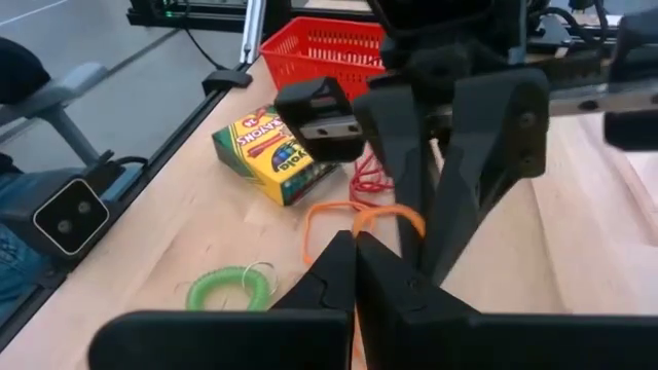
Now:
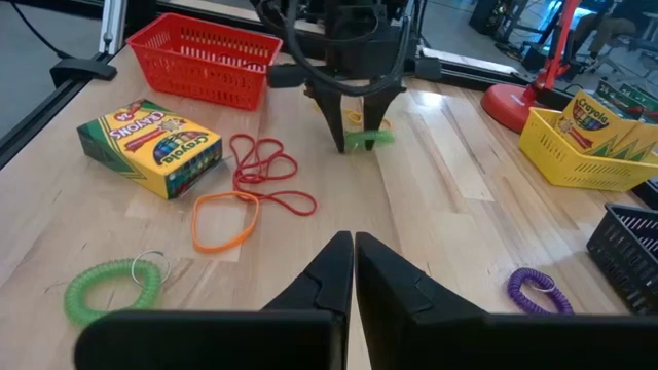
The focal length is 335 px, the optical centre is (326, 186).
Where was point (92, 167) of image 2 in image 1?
[222, 171]
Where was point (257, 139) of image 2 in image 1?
hidden
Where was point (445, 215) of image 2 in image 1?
[633, 248]
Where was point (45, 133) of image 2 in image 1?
[192, 139]
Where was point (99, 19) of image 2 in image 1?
[242, 32]
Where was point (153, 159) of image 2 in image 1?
[271, 166]
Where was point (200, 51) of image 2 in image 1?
[327, 52]
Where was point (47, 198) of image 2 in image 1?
[186, 200]
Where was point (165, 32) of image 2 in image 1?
[293, 36]
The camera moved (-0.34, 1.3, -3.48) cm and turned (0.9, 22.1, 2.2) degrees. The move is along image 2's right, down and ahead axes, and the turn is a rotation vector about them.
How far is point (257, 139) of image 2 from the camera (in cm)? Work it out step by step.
Same point in image 1: hidden, so can't triangulate
Depth by eye ≈ 36.6 cm
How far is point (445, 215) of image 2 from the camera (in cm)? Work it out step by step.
Same point in image 1: (633, 248)
Lens distortion: small
With the camera's turn undone = (633, 248) rotated by (-0.9, -22.1, -2.2) degrees = (453, 232)
Disparity in y = 232 - 215 = 17 px
Pixels from centre = 232 - 186 = 46 px
Depth = (focal length × move down - pixels from centre × move ahead) / disparity = (335 × 1.3 - 46 × (-3.48)) / 17 = (435.5 - (-160.08)) / 17 = 595.58 / 17 = 35.0 cm
